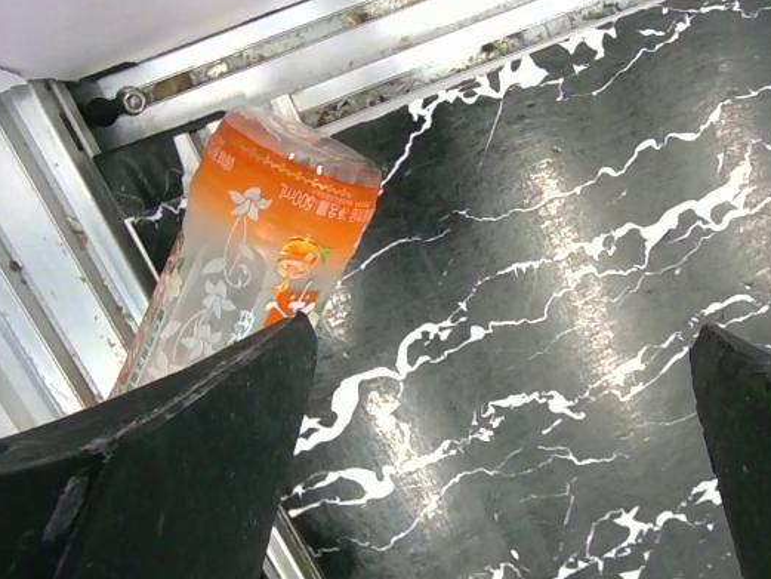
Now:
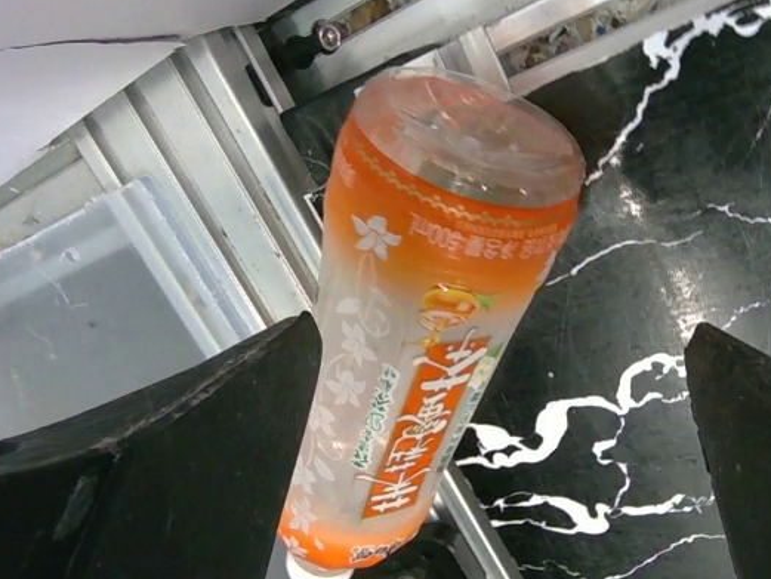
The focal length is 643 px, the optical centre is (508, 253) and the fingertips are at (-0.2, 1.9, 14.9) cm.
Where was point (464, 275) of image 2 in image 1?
[312, 231]
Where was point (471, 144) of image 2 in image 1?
[314, 147]
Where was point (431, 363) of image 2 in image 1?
[278, 309]
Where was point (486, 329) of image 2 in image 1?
[318, 282]
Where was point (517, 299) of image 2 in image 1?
[342, 259]
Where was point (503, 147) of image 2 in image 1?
[333, 153]
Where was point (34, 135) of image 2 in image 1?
out of view
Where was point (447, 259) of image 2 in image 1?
[303, 217]
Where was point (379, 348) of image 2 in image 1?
[239, 298]
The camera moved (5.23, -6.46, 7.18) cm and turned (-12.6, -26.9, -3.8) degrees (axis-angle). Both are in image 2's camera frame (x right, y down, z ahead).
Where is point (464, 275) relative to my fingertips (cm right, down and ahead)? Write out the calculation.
In image 1: (312, 231)
Lens distortion: small
With the camera's turn undone = (312, 231) rotated by (12.6, 26.9, 3.8) degrees = (627, 83)
Shift in y = 83 − 275 = -192 px
Pixels from centre = 83 − 253 = -170 px
Depth = (focal length × move down − pixels from centre × move ahead) / shift = (643 × (-6.46) − (-170) × 7.18) / (-192) = (-4153.78 − (-1220.6)) / (-192) = -2933.18 / (-192) = 15.3 cm
Right of the camera = (x − centre x) × depth / focal length = (464 − 508) × 15.3 / 643 = -1.0 cm
Down from the camera = (y − centre y) × depth / focal length = (275 − 253) × 15.3 / 643 = 0.5 cm
From the fingertips = (right, down, depth) − fingertips = (-1.0, 0.5, 15.3) − (-0.2, 1.9, 14.9) = (-0.8, -1.4, 0.4) cm
Is that point where the fingertips would close? maybe
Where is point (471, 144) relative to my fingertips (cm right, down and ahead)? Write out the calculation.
In image 1: (314, 147)
Lens distortion: small
With the camera's turn undone = (314, 147) rotated by (12.6, 26.9, 3.8) degrees = (634, -7)
Shift in x = 634 − 471 = 163 px
Pixels from centre = 634 − 508 = 126 px
Depth = (focal length × move right − pixels from centre × move ahead) / shift = (643 × 5.23 − 126 × 7.18) / 163 = (3362.89 − 904.68) / 163 = 2458.21 / 163 = 15.1 cm
Right of the camera = (x − centre x) × depth / focal length = (471 − 508) × 15.1 / 643 = -0.9 cm
Down from the camera = (y − centre y) × depth / focal length = (144 − 253) × 15.1 / 643 = -2.6 cm
From the fingertips = (right, down, depth) − fingertips = (-0.9, -2.6, 15.1) − (-0.2, 1.9, 14.9) = (-0.7, -4.5, 0.2) cm
Is that point where the fingertips would close? no
